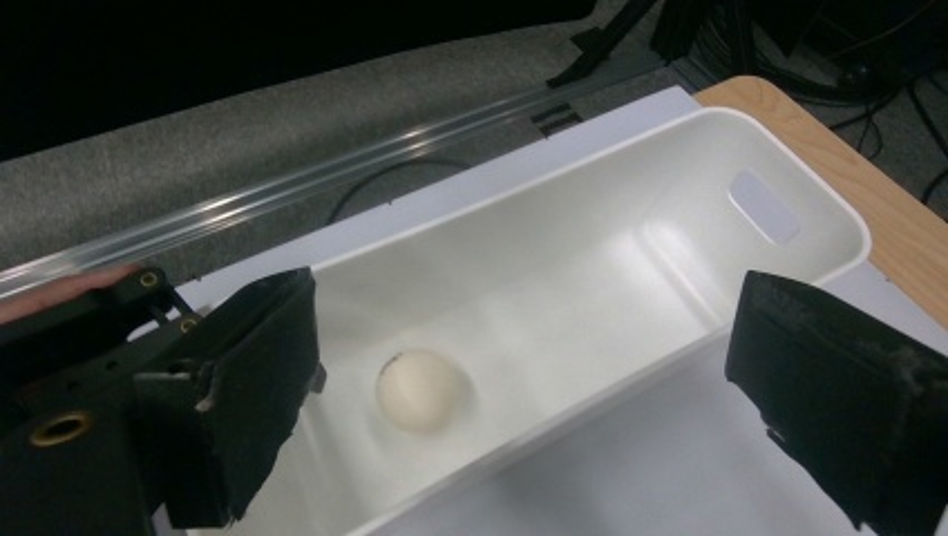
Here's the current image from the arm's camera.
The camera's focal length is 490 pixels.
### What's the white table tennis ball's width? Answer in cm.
About 4.5 cm.

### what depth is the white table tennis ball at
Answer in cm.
About 26.4 cm.

